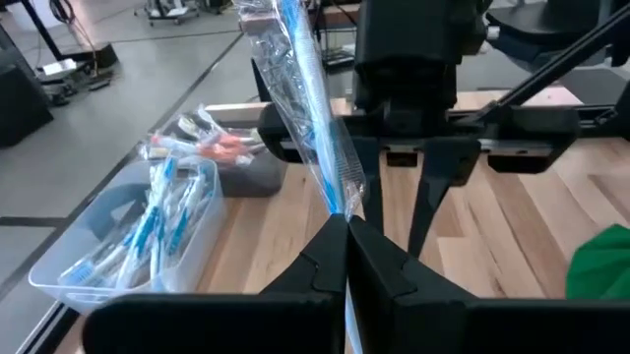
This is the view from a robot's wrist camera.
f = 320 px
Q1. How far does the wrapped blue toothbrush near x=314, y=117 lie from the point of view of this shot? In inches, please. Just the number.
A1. 4.6

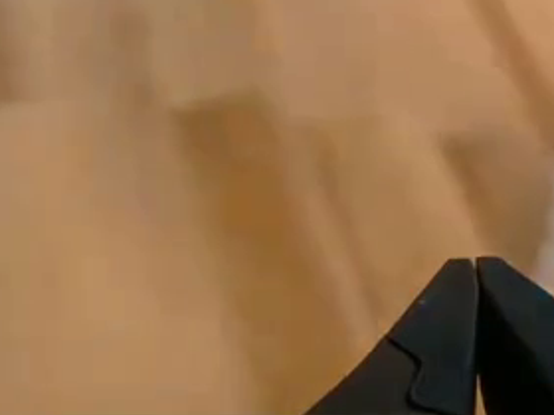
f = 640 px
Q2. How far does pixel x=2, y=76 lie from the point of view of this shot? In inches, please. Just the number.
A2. 10.2

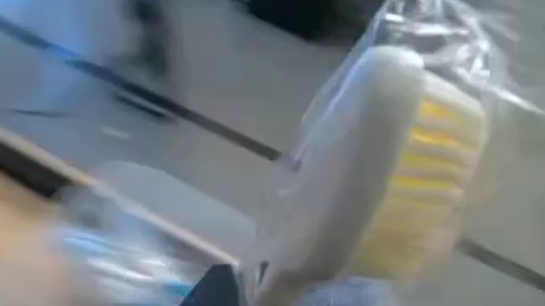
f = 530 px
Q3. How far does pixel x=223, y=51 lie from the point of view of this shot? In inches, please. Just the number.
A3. 99.2

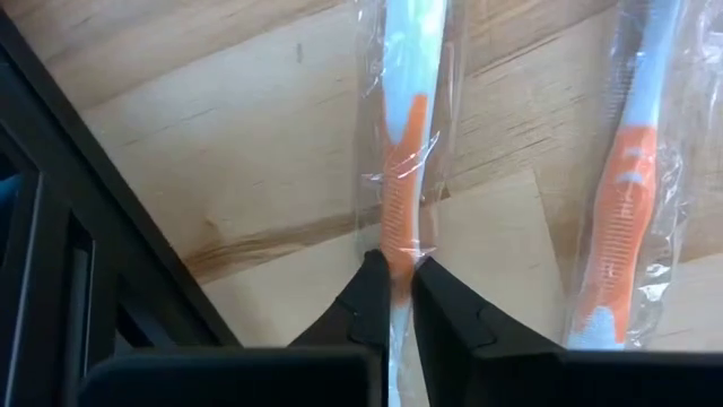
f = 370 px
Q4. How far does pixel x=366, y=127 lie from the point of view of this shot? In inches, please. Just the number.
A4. 3.1

